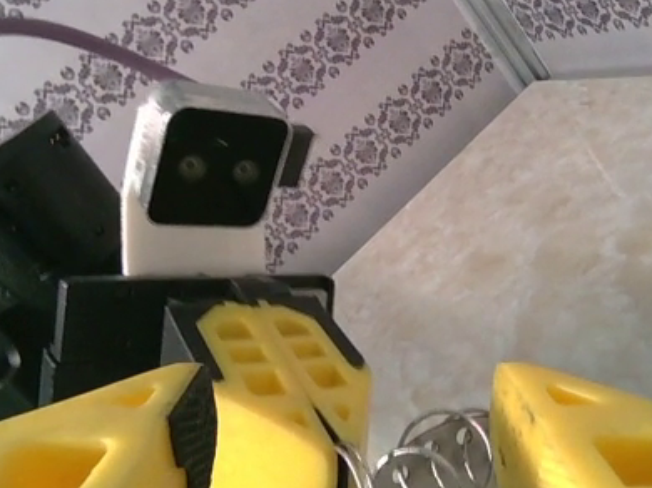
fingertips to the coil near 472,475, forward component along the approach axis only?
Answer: 0.207m
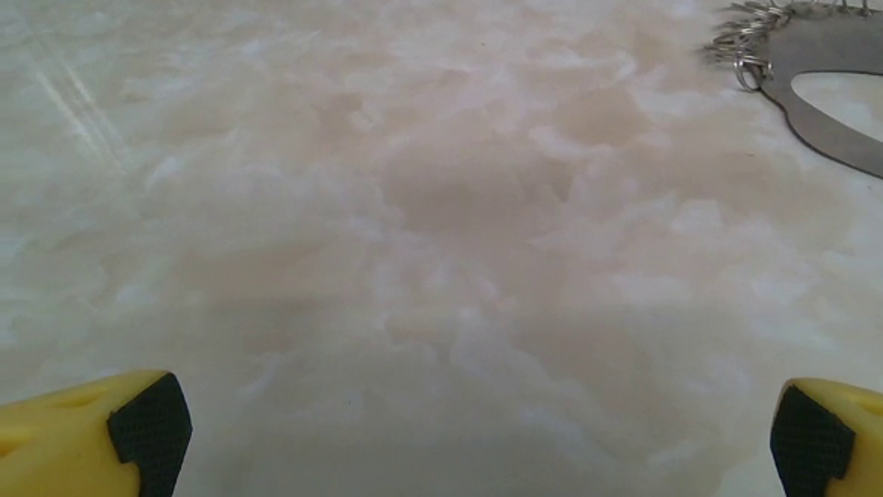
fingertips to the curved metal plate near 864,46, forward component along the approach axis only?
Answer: 0.208m
